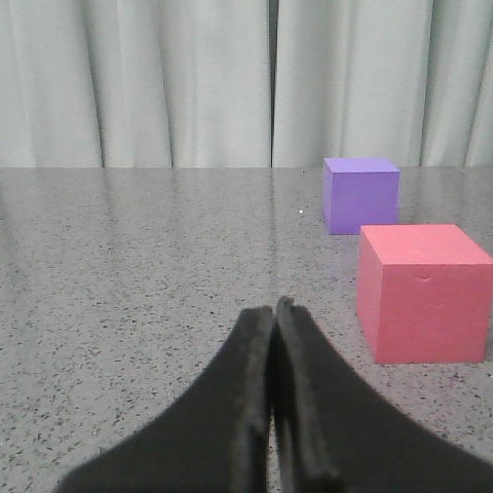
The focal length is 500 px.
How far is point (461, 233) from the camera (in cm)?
30.1
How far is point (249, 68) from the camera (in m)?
0.674
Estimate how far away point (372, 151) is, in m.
0.715
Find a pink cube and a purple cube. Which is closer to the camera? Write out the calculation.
Pink cube: pixel (426, 277), depth ≈ 26.3 cm
Purple cube: pixel (359, 195), depth ≈ 45.6 cm
Depths: 26.3 < 45.6
Closer to the camera: pink cube
